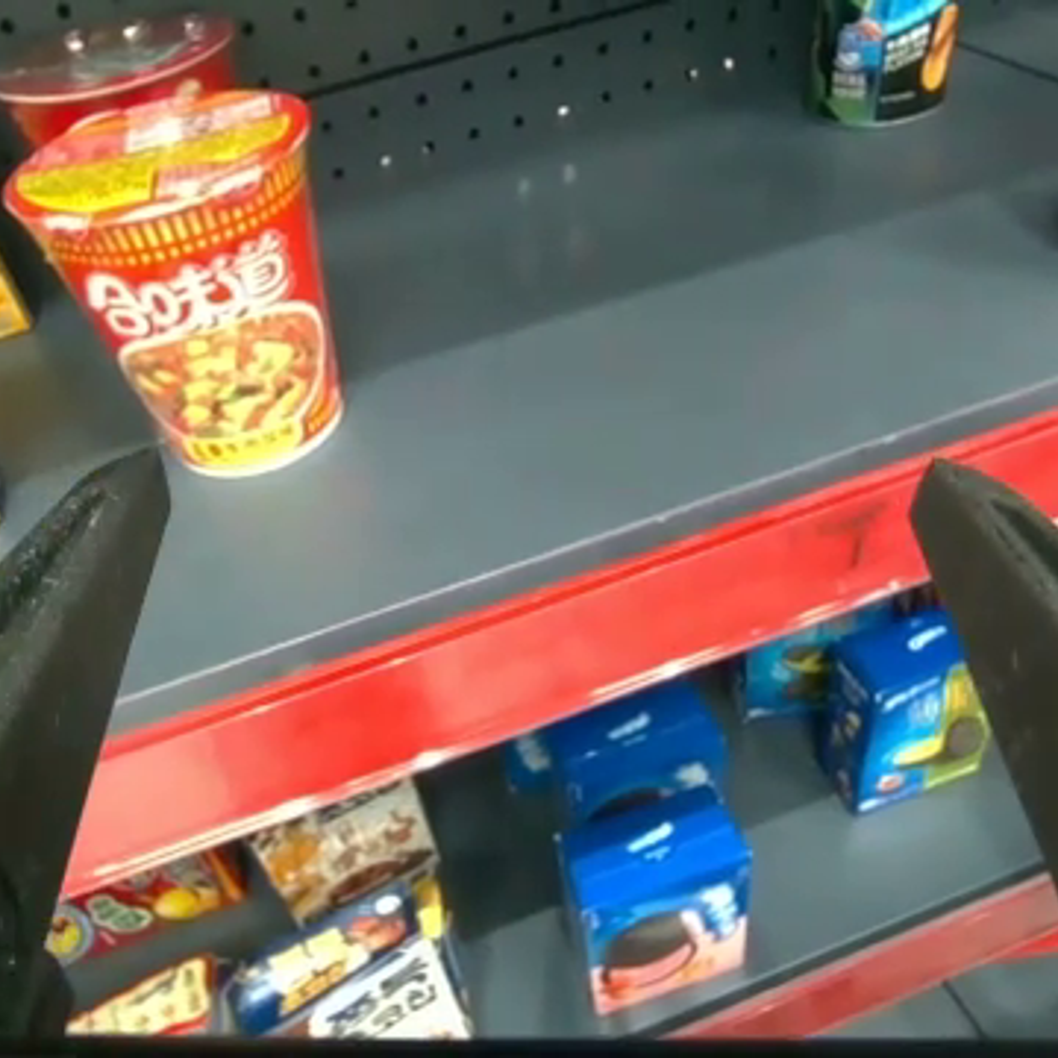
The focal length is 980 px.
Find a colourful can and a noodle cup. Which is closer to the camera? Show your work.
Colourful can: at (160, 204), depth ≈ 26.1 cm
Noodle cup: at (107, 69), depth ≈ 36.5 cm
Compare the depths: 26.1 < 36.5
Answer: colourful can
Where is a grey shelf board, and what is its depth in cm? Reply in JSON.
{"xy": [689, 312], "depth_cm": 37.8}
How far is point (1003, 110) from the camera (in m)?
0.477
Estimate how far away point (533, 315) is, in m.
0.391
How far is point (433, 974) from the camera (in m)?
0.490
